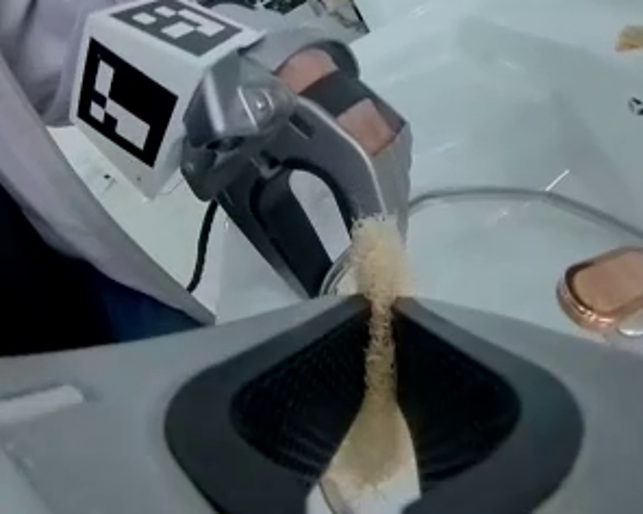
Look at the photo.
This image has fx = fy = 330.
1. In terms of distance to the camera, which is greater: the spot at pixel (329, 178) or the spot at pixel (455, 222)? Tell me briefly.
The spot at pixel (455, 222).
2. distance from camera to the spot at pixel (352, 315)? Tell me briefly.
Looks like 9 cm.
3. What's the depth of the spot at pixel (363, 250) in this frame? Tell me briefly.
Maybe 12 cm.
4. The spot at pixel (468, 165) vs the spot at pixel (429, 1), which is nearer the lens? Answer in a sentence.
It looks like the spot at pixel (468, 165) is nearer.
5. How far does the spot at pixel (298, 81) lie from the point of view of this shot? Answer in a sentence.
It's 15 cm away.
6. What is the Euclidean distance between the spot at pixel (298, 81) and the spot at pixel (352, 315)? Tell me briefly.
About 12 cm apart.
